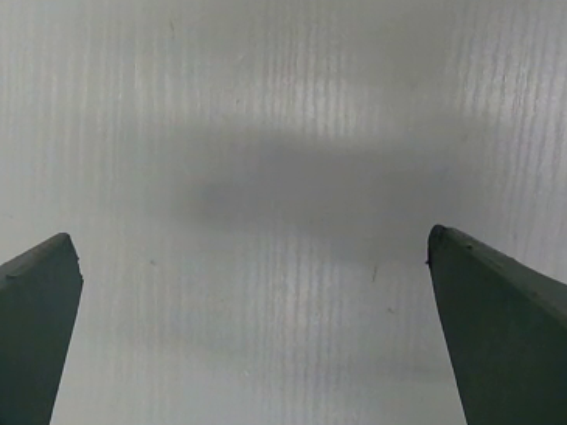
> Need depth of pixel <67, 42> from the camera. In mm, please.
Approx. 208 millimetres
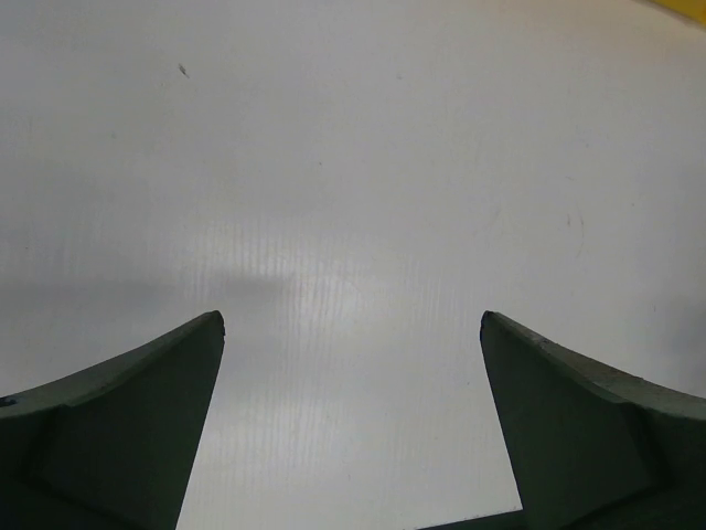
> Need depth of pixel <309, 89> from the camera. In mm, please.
Approx. 260 millimetres
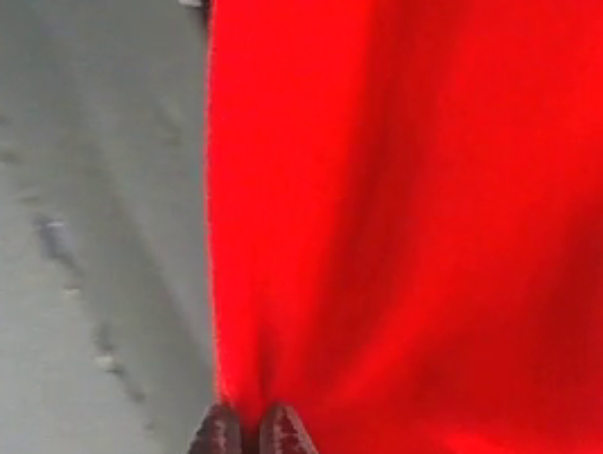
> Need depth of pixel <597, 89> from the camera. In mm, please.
Approx. 167 millimetres
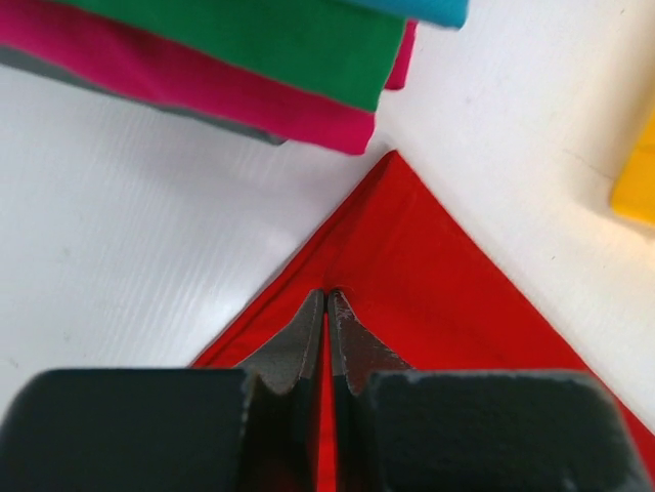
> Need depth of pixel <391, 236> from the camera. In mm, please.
Approx. 226 millimetres
